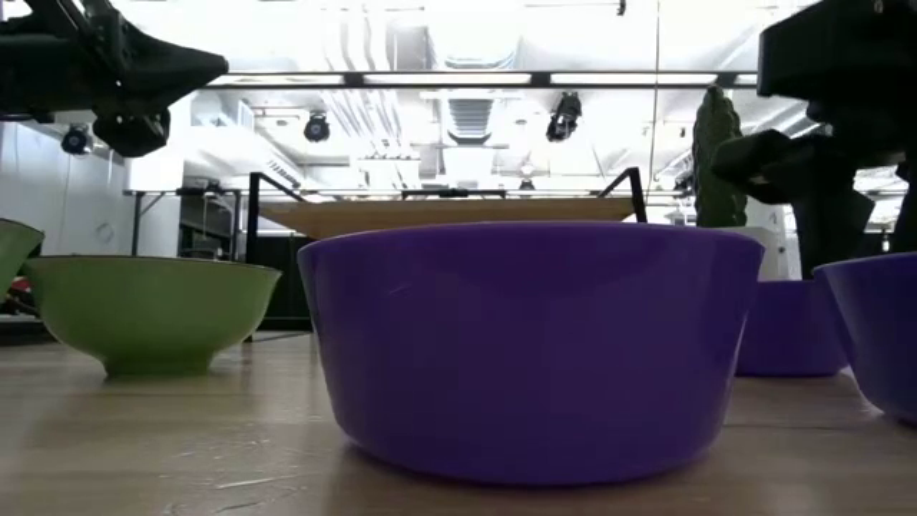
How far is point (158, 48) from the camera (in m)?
0.38
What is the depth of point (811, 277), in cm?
24.4
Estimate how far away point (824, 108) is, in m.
0.25
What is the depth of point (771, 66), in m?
0.23
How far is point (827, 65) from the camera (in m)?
0.20
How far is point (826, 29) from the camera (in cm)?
20.3
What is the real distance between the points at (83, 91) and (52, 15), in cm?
7.5
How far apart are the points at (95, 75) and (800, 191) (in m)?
0.50
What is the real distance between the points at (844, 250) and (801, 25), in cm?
12.1
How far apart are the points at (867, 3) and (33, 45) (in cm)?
50.1
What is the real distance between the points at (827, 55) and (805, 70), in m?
0.01
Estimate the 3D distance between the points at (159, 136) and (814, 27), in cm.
51.3
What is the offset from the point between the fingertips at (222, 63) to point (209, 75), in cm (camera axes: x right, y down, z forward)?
-0.9, 1.1, -0.4
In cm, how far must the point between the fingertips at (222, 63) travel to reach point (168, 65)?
4.2
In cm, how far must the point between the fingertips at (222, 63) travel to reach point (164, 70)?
4.8
